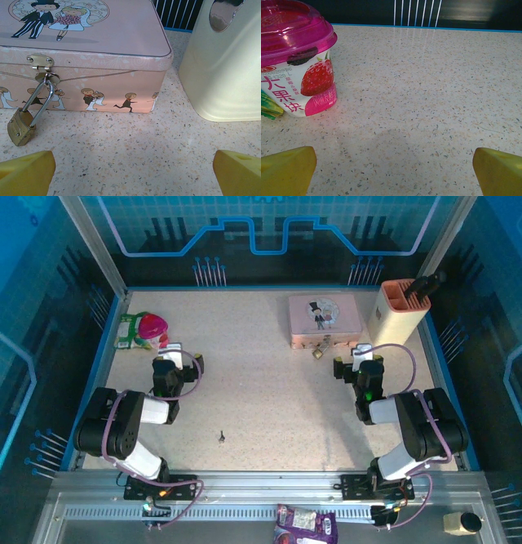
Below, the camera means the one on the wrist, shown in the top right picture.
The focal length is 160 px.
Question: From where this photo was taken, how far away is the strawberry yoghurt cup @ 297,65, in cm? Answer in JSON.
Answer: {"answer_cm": 14.2}

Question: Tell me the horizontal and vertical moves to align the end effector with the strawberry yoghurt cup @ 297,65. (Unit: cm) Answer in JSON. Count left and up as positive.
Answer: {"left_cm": 8.7, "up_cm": 3.4}

